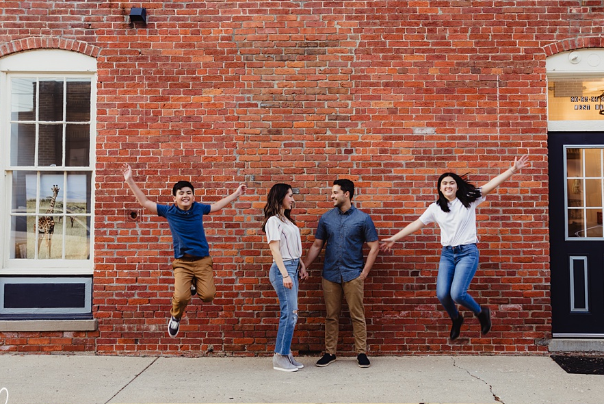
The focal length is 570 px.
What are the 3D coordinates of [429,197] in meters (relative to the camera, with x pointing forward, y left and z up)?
(6.70, -1.50, 0.05)

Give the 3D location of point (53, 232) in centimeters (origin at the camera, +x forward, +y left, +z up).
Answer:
(716, 307, -38)

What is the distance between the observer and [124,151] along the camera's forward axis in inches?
272

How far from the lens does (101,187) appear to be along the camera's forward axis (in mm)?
6905

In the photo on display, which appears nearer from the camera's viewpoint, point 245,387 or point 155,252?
point 245,387

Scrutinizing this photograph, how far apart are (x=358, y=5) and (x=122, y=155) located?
3356 millimetres

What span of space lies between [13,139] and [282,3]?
12.2 ft

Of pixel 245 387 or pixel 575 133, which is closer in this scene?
pixel 245 387

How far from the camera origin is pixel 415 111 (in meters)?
6.78

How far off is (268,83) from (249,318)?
280cm

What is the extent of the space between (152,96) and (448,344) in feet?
15.0

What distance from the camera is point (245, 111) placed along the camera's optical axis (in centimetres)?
687

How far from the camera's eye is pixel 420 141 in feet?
22.2

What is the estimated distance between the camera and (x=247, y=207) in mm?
6858

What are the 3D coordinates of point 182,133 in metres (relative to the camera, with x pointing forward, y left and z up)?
(6.90, 1.43, 0.83)

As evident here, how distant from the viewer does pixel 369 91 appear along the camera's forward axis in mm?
6808

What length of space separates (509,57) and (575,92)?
1.00m

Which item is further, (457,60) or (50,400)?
(457,60)

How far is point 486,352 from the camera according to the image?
262 inches

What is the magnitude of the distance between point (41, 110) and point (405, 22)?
460cm

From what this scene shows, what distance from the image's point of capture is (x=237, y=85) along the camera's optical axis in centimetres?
689
